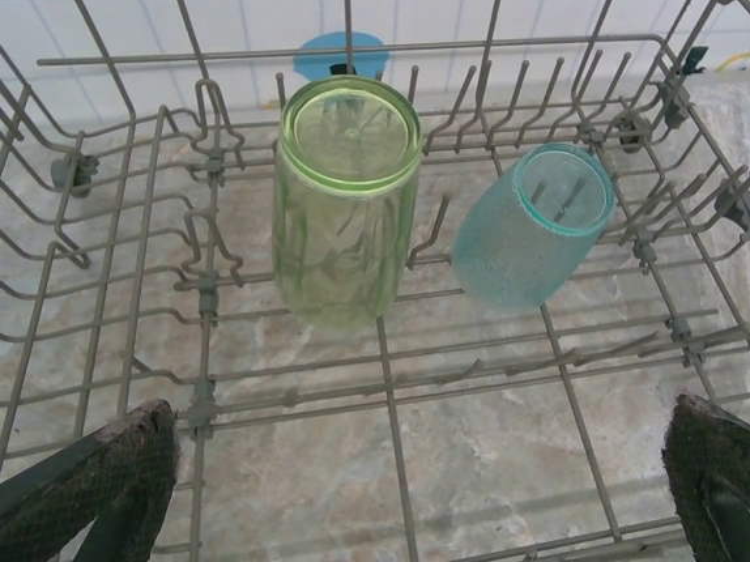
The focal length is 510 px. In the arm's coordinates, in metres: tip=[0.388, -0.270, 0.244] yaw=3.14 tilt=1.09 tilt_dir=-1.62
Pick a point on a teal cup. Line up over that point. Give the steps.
Teal cup: at (532, 228)
Going straight down, the gripper lands at: (383, 545)
Gap right in the picture: about 0.067 m
Gap up in the picture: about 0.129 m
Picture right, in the arm's axes = (cos(yaw), sin(yaw)) = (cos(3.14), sin(3.14)) = (-1.000, 0.002)
Picture up, in the arm's axes = (-sin(yaw), cos(yaw)) = (-0.002, -1.000)
Move = gap right * picture right + gap up * picture up = 0.067 * (-1.000, 0.002) + 0.129 * (-0.002, -1.000) = (-0.067, -0.129) m
Target = tip + move = (0.388, -0.270) + (-0.067, -0.129) = (0.321, -0.399) m
Length of the move = sqrt((-0.067)^2 + (-0.129)^2) = 0.145 m
Already lined up (within 0.02 m)? 0.145 >= 0.02, so no
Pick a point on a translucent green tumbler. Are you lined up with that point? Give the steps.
Translucent green tumbler: at (349, 147)
Going straight down, the gripper lands at: (383, 545)
Gap right in the picture: about -0.024 m
Gap up in the picture: about 0.132 m
Picture right, in the arm's axes = (cos(yaw), sin(yaw)) = (cos(3.14), sin(3.14)) = (-1.000, 0.002)
Picture up, in the arm's axes = (-sin(yaw), cos(yaw)) = (-0.002, -1.000)
Move = gap right * picture right + gap up * picture up = -0.024 * (-1.000, 0.002) + 0.132 * (-0.002, -1.000) = (0.024, -0.132) m
Target = tip + move = (0.388, -0.270) + (0.024, -0.132) = (0.412, -0.402) m
Length of the move = sqrt(0.024^2 + (-0.132)^2) = 0.134 m
Lined up (within 0.02 m)? 0.134 >= 0.02, so no
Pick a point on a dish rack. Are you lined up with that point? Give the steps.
Dish rack: at (137, 281)
Going straight down, the gripper lands at: (383, 545)
Gap right in the picture: about -0.145 m
Gap up in the picture: about 0.122 m
Picture right, in the arm's axes = (cos(yaw), sin(yaw)) = (cos(3.14), sin(3.14)) = (-1.000, 0.002)
Picture up, in the arm's axes = (-sin(yaw), cos(yaw)) = (-0.002, -1.000)
Move = gap right * picture right + gap up * picture up = -0.145 * (-1.000, 0.002) + 0.122 * (-0.002, -1.000) = (0.145, -0.122) m
Target = tip + move = (0.388, -0.270) + (0.145, -0.122) = (0.533, -0.392) m
Length of the move = sqrt(0.145^2 + (-0.122)^2) = 0.189 m
Lined up (within 0.02 m)? 0.189 >= 0.02, so no
